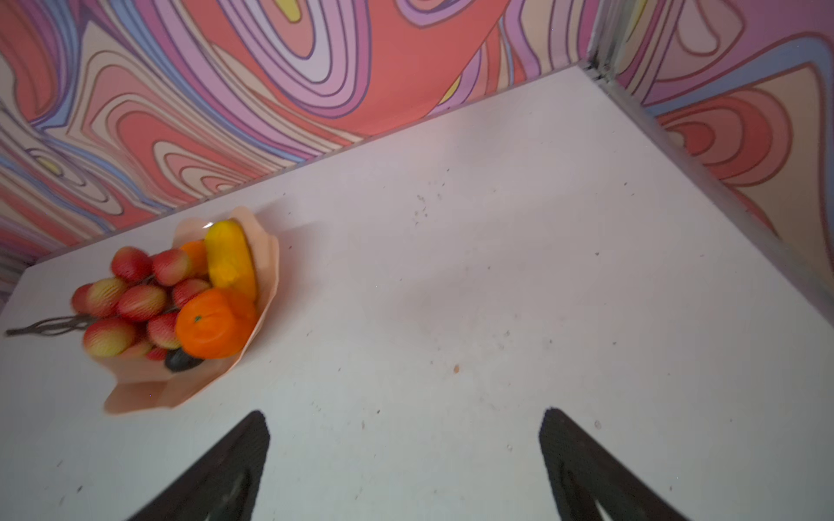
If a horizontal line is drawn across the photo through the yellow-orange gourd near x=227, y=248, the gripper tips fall below it.
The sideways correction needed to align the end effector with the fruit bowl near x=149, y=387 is 0.287 m left.
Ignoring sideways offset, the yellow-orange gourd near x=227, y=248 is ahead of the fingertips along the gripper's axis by 0.293 m.
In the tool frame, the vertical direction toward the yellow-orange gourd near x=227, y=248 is down.
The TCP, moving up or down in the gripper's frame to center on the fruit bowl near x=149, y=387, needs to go 0.186 m down.
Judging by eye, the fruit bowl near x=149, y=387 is 0.335 m from the camera.
